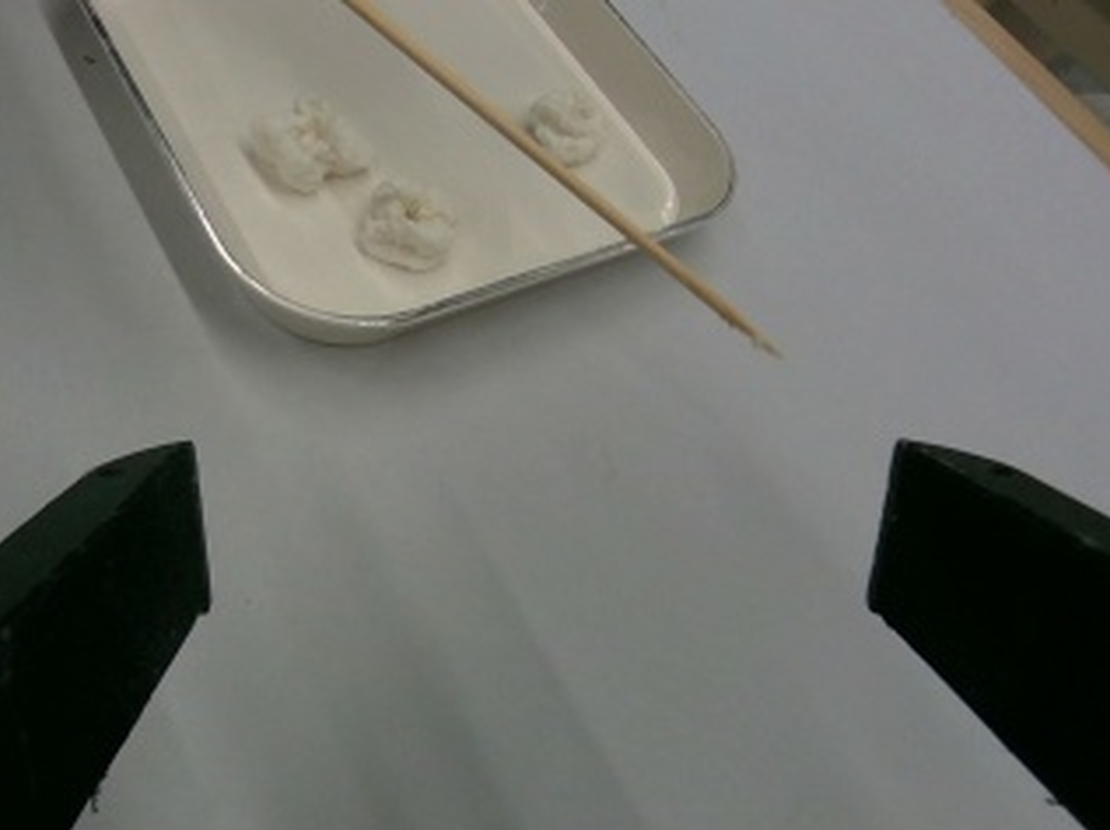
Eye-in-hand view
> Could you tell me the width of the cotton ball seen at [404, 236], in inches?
0.8 in
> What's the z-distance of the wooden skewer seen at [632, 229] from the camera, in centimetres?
18.9 cm
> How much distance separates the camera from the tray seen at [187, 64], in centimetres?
19.4 cm
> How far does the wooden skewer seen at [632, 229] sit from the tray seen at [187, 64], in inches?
4.7 in
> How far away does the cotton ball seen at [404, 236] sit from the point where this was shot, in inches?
6.9 in
